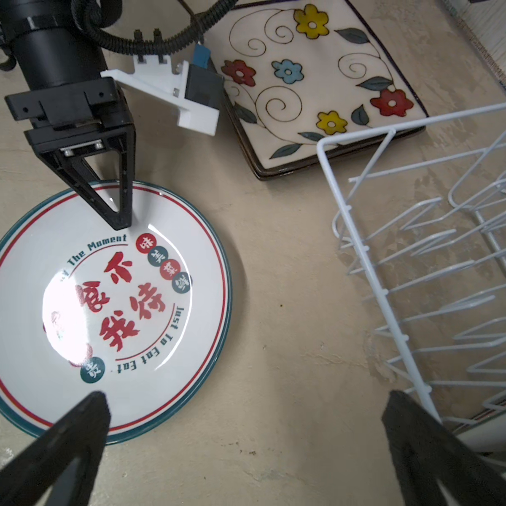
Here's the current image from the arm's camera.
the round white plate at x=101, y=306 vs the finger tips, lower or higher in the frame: higher
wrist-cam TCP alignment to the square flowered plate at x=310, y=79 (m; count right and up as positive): 0.07, 0.11
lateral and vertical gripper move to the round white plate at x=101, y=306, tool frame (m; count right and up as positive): -0.13, -0.06
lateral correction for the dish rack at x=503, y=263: right
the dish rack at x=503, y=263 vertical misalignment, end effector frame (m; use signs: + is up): -0.07
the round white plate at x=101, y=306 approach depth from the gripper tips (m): 0.14
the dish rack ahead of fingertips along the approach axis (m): 0.22
